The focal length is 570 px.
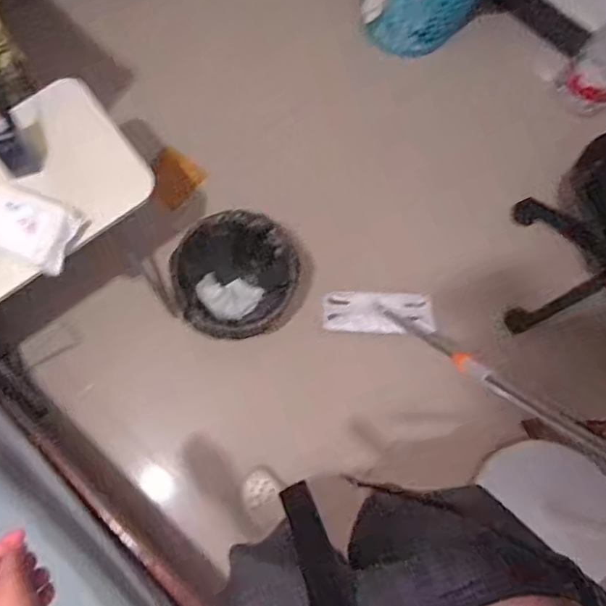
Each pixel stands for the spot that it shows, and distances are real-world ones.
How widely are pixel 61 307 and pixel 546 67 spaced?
64.57 inches

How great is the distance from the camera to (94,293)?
1.41 metres

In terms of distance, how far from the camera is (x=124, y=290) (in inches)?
56.29

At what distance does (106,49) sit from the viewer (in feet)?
6.27

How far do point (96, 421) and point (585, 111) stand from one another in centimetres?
174.0

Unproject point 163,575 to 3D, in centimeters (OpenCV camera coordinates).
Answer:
(-27.3, 51.4, 104.0)

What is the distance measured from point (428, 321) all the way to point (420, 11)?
84.7 cm

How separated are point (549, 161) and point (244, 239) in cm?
117.9

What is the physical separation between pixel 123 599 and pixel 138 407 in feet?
2.08

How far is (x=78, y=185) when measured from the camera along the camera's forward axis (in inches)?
38.55

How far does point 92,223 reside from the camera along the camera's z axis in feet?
3.10

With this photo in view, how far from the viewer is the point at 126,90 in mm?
1889

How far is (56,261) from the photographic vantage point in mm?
893

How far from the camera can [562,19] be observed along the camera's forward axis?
1738 millimetres

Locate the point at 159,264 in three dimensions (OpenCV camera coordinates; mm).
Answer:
(-385, -98, 1427)

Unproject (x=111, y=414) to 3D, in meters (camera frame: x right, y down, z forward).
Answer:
(-0.523, 0.299, 1.452)

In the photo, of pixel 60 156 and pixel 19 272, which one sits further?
pixel 60 156

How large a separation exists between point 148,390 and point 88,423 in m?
0.18

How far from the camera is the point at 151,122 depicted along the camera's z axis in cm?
203.2
